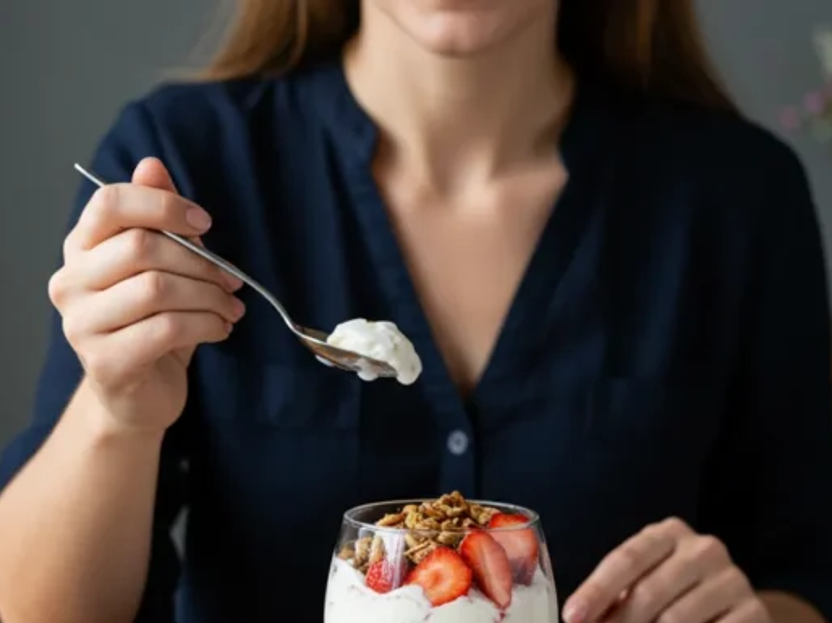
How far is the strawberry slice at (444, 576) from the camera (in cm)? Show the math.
Edge pixels: (463, 558), (424, 596)
Physical size ≈ 2.9 cm
Size in pixels = √((463 - 424)² + (596 - 558)²) = 54 px
Focal length ≈ 1720 px
Depth = focal length × physical size / size in pixels = 1720 × 2.9 / 54 = 92.4 cm
